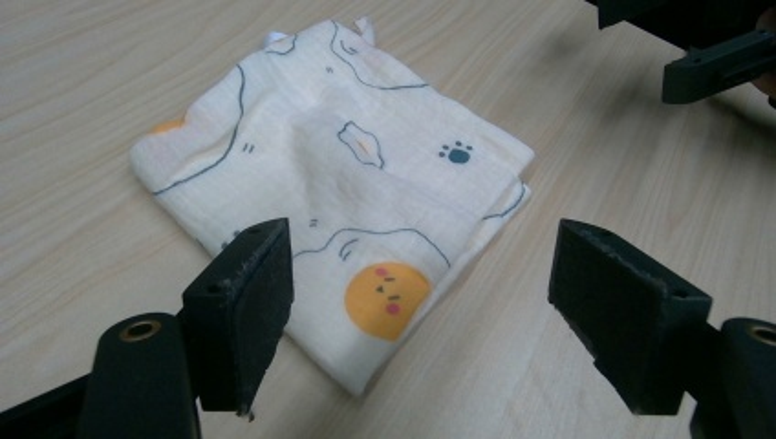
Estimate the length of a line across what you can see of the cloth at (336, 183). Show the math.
True size ≈ 14.4 cm
Edges: (219, 82), (452, 282)
Size in the image = sqrt((452 - 219)^2 + (282 - 82)^2) = 307 px
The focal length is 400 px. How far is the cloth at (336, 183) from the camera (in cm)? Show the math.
Distance = focal length * true size / size in the image = 400 * 14.4 / 307 = 18.8 cm
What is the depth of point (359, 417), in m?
0.148
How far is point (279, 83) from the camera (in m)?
0.208
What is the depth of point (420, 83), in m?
0.224
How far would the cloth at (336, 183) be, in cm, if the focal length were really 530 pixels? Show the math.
Distance = focal length * true size / size in the image = 530 * 14.4 / 307 = 24.9 cm
